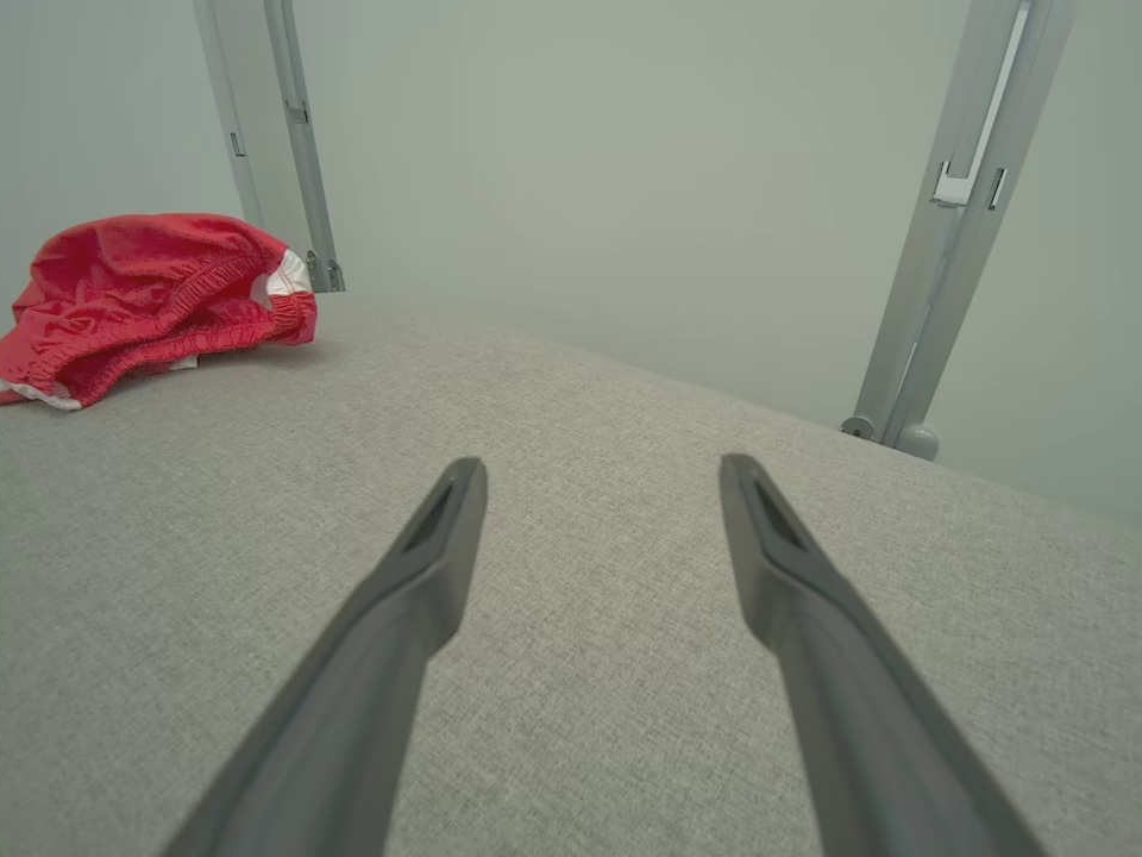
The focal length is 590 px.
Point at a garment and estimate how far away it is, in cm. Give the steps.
Pixel: (143, 299)
Edge pixels: (105, 219), (148, 367)
Apparent span = sqrt((148 - 105)^2 + (367 - 219)^2) = 154 px
Physical span: about 10.3 cm
Distance from the camera = focal length * physical span / apparent span = 590 * 10.3 / 154 = 39.5 cm
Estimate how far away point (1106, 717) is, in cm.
20.0
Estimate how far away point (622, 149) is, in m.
0.692
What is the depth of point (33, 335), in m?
0.378
